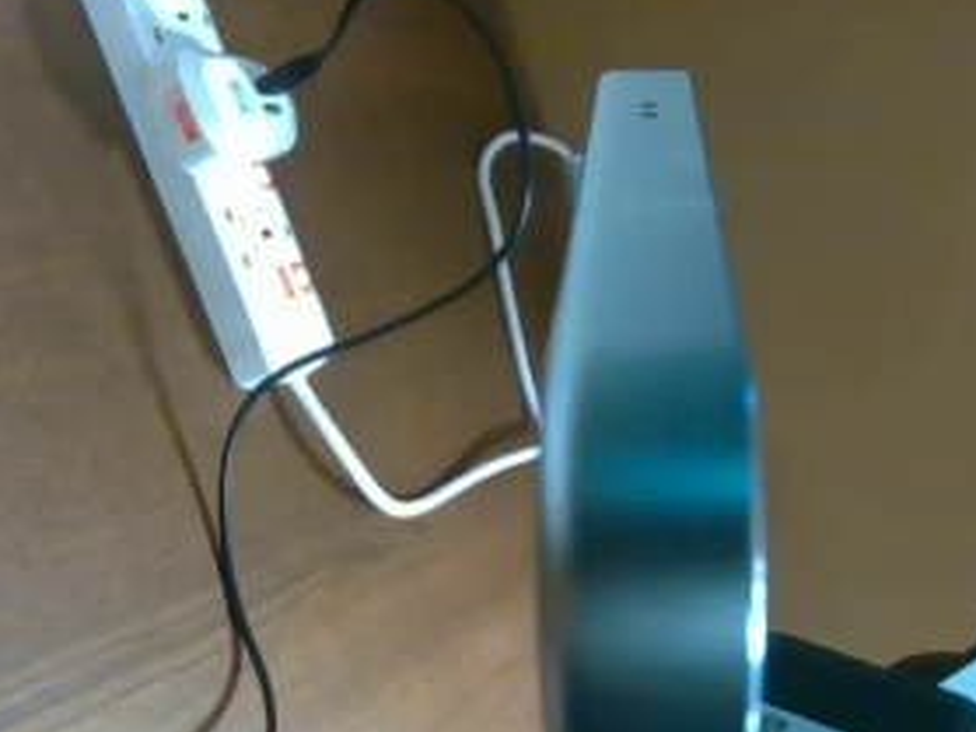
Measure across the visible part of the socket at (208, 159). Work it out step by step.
Actual size: about 7.1 cm
Edge pixels: (155, 181), (294, 125)
Apparent size = sqrt((294 - 155)^2 + (181 - 125)^2) = 150 px
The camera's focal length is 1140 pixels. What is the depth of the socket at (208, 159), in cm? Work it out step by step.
Depth = focal length * actual size / apparent size = 1140 * 7.1 / 150 = 54.0 cm
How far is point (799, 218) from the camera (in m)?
0.900
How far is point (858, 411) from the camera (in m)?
0.924
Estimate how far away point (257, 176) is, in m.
0.574
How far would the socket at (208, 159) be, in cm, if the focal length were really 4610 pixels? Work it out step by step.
Depth = focal length * actual size / apparent size = 4610 * 7.1 / 150 = 218.2 cm
